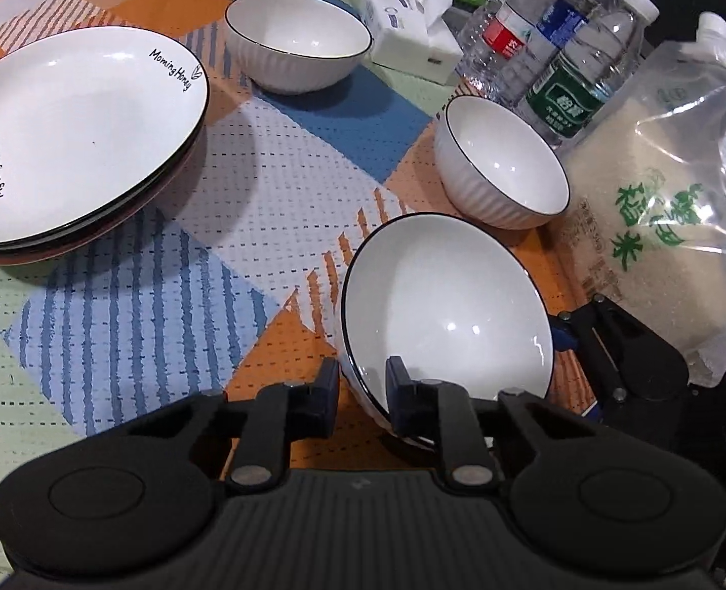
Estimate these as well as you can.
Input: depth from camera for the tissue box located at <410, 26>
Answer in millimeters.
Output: About 314 mm from the camera.
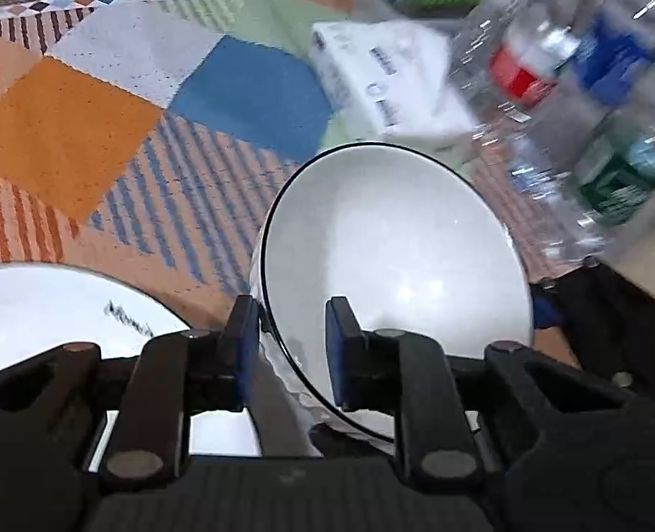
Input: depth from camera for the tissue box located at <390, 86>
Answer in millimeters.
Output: About 390 mm from the camera.
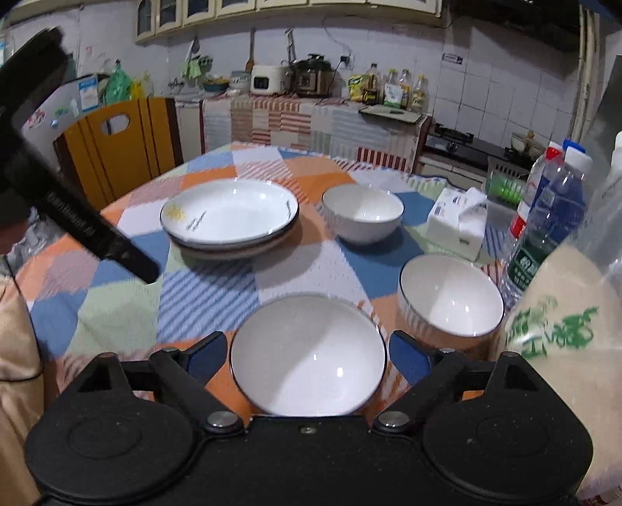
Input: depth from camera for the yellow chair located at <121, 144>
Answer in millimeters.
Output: About 664 mm from the camera.
